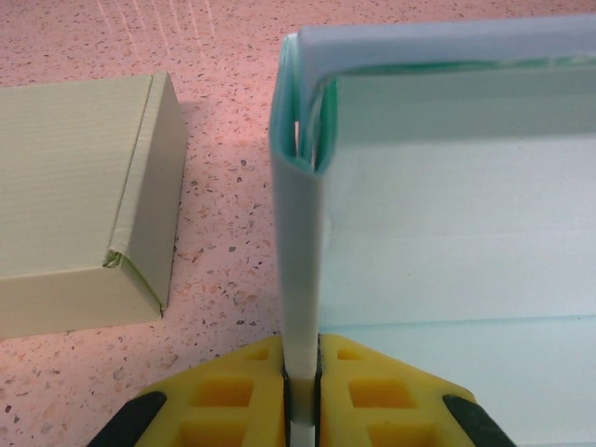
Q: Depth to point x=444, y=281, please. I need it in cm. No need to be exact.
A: 11 centimeters.
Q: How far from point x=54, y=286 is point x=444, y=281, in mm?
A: About 121 millimeters apart.
